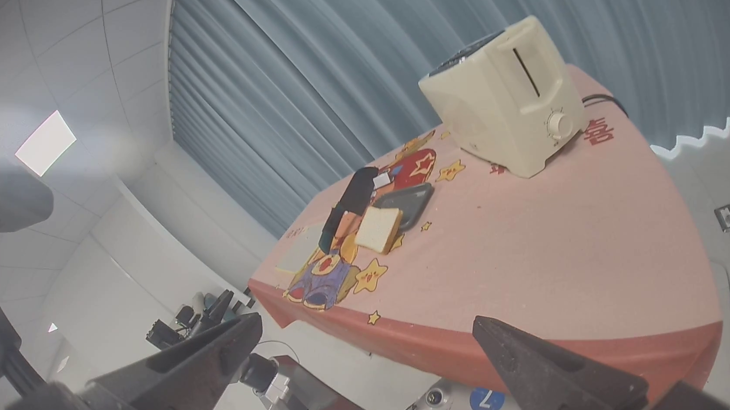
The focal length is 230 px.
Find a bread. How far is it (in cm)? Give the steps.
Position in the image: (380, 229)
Edges: (370, 249), (385, 208)
Size in pixels = √((385 - 370)² + (249 - 208)²) = 44 px
Real size ≈ 7.6 cm
Depth = focal length · real size / size in pixels = 230 · 7.6 / 44 = 39.7 cm
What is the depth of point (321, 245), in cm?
46.7
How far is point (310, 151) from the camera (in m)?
1.789
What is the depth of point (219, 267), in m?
3.346
